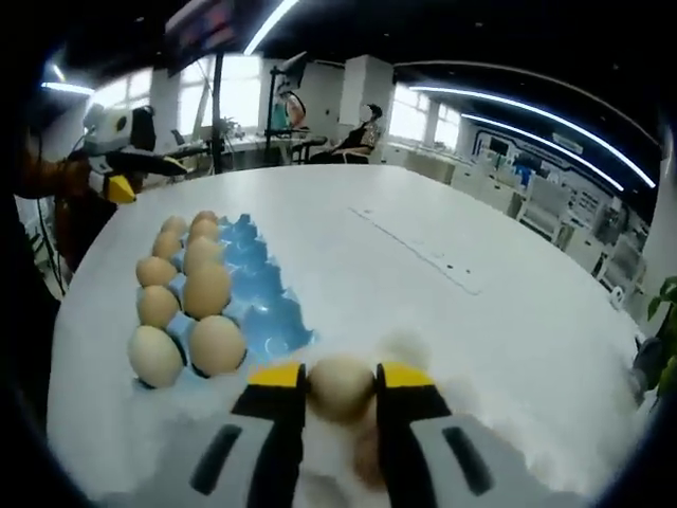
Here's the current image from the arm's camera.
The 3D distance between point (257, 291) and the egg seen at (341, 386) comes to 121 millimeters.
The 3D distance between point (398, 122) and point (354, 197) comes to 5356 millimeters.
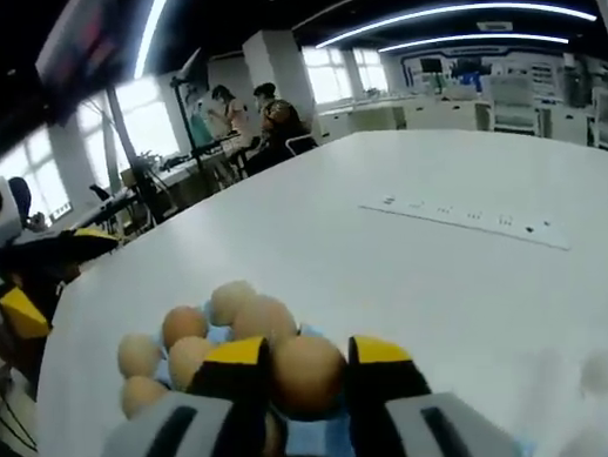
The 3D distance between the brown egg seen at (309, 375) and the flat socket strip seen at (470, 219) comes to 254 millimeters.
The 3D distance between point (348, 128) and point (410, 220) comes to 2871 millimeters.
